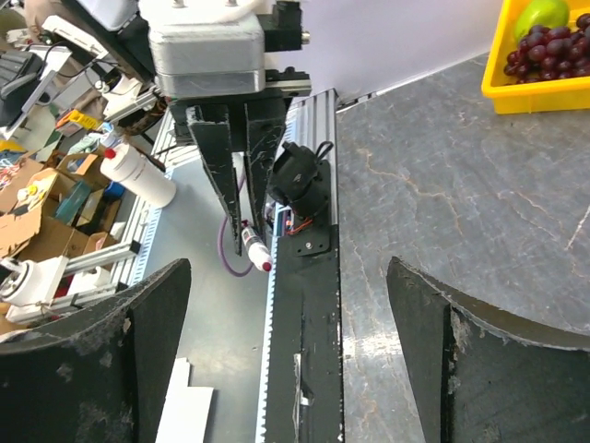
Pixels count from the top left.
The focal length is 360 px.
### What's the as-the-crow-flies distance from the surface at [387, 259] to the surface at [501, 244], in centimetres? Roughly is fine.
15 cm

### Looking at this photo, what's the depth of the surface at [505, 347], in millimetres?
68 mm

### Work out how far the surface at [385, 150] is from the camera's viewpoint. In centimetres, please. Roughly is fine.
64 cm

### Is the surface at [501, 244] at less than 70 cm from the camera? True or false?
true

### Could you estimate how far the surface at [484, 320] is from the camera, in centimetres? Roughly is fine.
8 cm

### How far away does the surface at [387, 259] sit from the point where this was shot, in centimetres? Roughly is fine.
53 cm

